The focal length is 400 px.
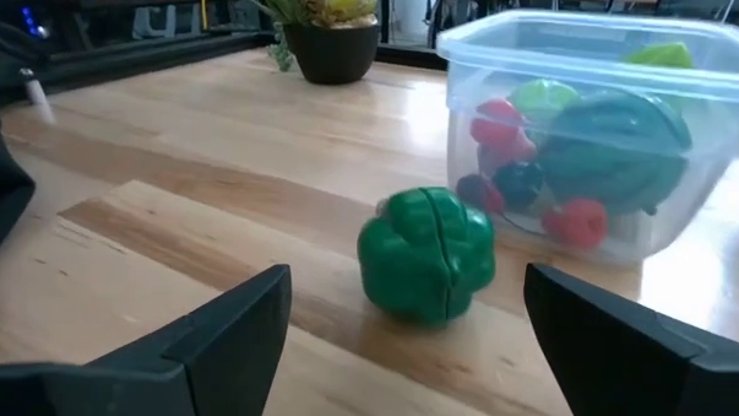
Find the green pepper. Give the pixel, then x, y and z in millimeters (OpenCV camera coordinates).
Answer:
(425, 255), at (17, 15, 124)

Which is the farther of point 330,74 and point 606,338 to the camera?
point 330,74

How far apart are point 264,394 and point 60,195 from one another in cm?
20.2

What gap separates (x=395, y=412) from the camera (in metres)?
0.117

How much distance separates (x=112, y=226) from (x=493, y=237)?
0.178 m

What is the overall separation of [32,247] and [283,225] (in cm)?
11.2

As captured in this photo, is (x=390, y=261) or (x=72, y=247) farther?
(x=72, y=247)

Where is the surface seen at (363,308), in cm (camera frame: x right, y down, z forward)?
(-0.2, 3.8, 15.3)

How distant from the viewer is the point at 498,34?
0.752ft

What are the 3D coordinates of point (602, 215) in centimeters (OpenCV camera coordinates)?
(9.5, 0.3, 16.3)

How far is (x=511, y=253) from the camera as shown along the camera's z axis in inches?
7.18

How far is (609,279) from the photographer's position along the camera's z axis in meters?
0.169

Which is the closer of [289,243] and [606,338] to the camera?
[606,338]

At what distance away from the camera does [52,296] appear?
0.511 feet

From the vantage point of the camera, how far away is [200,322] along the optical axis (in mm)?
73

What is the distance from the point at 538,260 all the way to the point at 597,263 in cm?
2.6

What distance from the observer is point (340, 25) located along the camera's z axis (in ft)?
1.281

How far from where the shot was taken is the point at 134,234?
7.52 inches
